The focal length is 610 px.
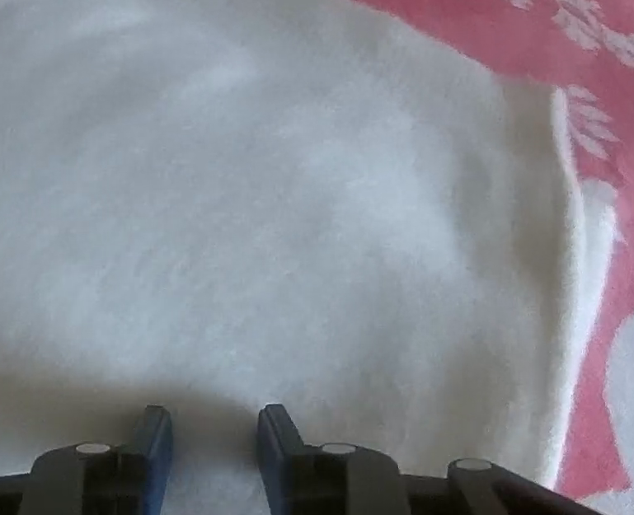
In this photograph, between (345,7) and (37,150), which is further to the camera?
(345,7)

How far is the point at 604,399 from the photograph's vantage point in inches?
8.64

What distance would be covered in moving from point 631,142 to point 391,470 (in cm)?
29.7

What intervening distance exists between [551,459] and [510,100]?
0.556ft

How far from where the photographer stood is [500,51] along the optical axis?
0.336 meters

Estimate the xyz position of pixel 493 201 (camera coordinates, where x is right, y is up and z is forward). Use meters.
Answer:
(0.067, 0.021, 0.226)

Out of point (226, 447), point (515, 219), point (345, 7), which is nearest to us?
point (226, 447)

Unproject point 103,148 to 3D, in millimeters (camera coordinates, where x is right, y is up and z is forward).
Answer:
(-71, 37, 198)

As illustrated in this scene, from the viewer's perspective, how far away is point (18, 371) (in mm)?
151

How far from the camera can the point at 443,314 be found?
0.624ft

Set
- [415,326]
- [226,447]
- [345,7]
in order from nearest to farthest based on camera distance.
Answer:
[226,447] < [415,326] < [345,7]

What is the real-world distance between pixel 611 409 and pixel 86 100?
231mm

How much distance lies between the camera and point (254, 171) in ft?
0.677

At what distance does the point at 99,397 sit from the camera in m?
0.153

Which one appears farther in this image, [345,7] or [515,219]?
[345,7]

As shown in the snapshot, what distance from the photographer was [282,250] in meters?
0.192

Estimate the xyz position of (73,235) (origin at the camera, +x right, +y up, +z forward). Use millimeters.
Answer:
(-73, 7, 177)

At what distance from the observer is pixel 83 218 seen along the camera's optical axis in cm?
18.2

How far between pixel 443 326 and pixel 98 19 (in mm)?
189

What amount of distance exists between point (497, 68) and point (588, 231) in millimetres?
131

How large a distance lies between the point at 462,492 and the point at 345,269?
0.114 m

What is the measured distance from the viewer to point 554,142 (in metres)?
0.252

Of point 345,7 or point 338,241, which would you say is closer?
point 338,241
